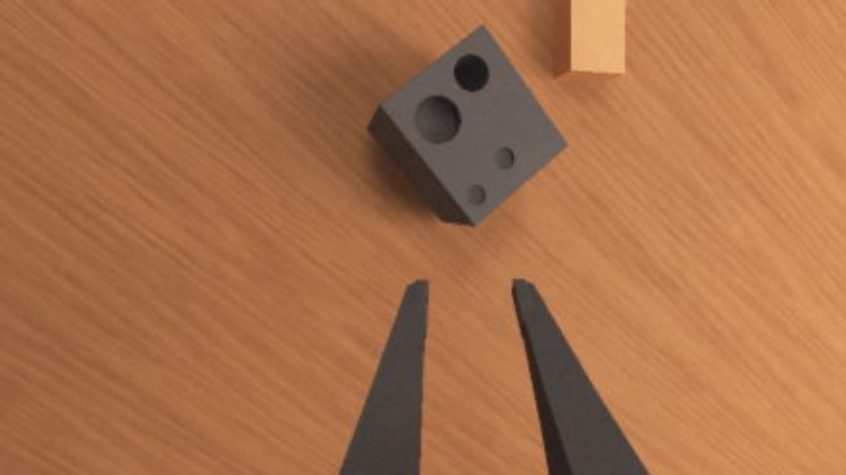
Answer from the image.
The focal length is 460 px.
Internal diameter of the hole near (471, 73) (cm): 1.9 cm
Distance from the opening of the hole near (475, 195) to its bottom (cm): 0.3 cm
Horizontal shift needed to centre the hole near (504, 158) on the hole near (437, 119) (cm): 4.0 cm
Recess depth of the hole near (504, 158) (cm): 0.4 cm
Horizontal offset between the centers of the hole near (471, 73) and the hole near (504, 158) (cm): 4.6 cm
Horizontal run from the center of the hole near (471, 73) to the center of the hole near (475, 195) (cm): 6.1 cm
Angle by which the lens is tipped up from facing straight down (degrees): 13 degrees
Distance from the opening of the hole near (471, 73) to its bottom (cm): 2.3 cm
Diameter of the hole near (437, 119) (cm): 2.4 cm
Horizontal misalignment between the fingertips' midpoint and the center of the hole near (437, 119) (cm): 7.3 cm
